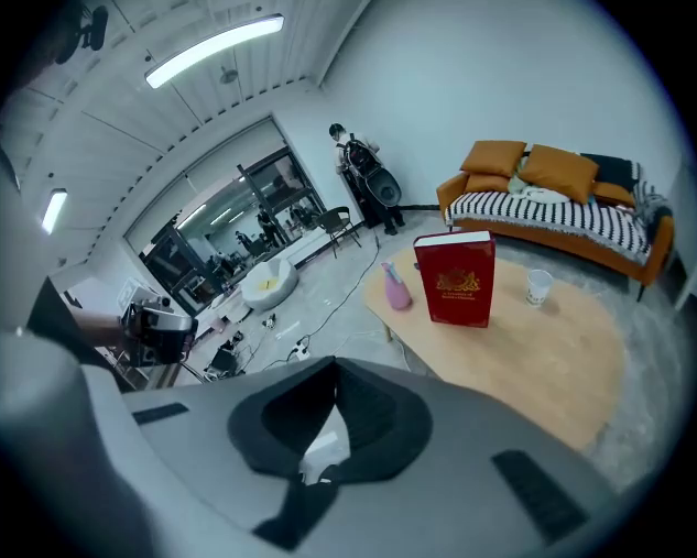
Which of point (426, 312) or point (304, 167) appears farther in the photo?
point (304, 167)

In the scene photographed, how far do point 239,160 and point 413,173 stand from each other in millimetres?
2766

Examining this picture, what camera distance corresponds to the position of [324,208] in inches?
114.19

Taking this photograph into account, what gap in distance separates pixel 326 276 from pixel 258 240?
1.726 metres

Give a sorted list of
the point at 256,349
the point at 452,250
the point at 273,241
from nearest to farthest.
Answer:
the point at 452,250, the point at 256,349, the point at 273,241

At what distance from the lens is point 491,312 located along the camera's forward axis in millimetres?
411

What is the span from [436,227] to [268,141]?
2.964m

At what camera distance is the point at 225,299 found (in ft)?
6.868

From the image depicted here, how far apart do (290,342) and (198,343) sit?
8.142ft

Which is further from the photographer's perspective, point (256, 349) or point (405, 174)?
point (405, 174)

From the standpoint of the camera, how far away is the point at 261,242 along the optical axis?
2870 mm

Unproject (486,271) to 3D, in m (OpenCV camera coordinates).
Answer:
(0.292, -0.017, 0.300)

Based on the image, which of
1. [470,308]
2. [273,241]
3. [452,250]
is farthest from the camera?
[273,241]

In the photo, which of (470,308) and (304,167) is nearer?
(470,308)

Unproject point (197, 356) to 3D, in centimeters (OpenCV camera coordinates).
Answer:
(-242.5, 125.1, 195.2)

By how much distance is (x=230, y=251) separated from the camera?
2.695m

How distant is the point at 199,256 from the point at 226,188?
1.307 m

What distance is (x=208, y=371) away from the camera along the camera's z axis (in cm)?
114.0

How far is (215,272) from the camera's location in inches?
102.85

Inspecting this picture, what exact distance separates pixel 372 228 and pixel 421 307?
236.5cm

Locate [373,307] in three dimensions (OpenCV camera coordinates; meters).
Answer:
(0.104, 0.117, 0.672)

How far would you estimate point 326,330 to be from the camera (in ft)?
4.388

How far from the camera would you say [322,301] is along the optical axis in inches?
67.30
